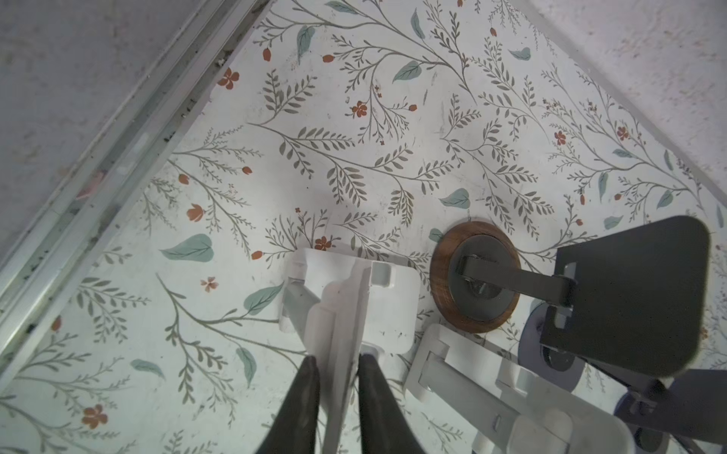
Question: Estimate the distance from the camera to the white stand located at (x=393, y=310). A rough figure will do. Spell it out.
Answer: twenty-one centimetres

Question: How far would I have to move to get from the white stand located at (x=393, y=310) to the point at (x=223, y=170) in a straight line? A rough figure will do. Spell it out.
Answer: seventeen centimetres

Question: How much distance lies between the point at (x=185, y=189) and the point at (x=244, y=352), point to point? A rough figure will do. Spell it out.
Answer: twelve centimetres

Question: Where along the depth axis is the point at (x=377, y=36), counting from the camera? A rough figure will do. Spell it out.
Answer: twenty-three centimetres

